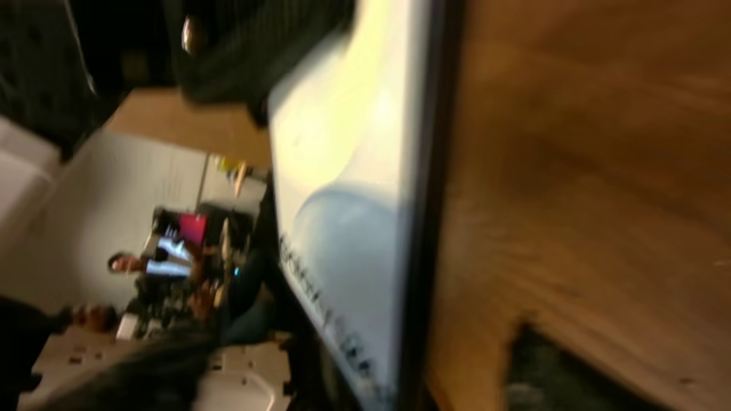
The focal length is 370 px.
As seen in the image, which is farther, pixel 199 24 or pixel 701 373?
pixel 701 373

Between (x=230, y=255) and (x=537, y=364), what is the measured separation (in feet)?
9.898

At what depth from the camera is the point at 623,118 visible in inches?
11.00

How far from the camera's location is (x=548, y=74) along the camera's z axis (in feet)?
1.156

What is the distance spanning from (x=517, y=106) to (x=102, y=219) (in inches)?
165.60

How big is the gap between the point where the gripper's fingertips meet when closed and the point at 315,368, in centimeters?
29.3

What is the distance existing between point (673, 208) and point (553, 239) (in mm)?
91

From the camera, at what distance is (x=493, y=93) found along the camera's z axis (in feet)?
1.381

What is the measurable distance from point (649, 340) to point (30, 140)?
36.7 centimetres

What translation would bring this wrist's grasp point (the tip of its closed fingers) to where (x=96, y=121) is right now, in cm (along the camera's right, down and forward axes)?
(-12.8, -7.5, 8.2)

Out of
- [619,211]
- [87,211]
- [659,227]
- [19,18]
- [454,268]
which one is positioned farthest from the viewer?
[87,211]

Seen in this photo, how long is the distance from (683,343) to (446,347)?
226 mm

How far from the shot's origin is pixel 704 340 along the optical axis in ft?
0.694

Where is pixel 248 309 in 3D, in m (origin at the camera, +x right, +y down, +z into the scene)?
(-0.686, 0.639, 2.229)

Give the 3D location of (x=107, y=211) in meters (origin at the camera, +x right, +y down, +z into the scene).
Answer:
(-2.495, 0.076, 3.604)

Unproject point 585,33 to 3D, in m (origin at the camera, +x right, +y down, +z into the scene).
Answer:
(0.196, -0.150, 0.322)

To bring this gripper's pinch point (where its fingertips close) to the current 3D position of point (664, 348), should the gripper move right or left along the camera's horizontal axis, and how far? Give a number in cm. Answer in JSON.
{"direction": "right", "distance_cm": 18.7}

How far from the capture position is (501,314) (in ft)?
1.150

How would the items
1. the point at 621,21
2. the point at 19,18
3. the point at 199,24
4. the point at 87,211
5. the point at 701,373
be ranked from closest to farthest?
the point at 199,24, the point at 19,18, the point at 701,373, the point at 621,21, the point at 87,211

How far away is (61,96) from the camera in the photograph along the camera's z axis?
16.6 cm

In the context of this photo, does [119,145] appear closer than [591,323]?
No

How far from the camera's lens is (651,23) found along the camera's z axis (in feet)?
0.896

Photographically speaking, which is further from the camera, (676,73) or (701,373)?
(676,73)

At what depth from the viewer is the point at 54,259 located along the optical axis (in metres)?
3.489

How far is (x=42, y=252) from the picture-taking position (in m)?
3.457

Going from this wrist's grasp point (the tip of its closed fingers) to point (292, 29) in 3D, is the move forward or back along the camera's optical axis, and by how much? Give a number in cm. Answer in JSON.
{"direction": "back", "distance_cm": 2.2}

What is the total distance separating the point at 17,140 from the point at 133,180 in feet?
13.403
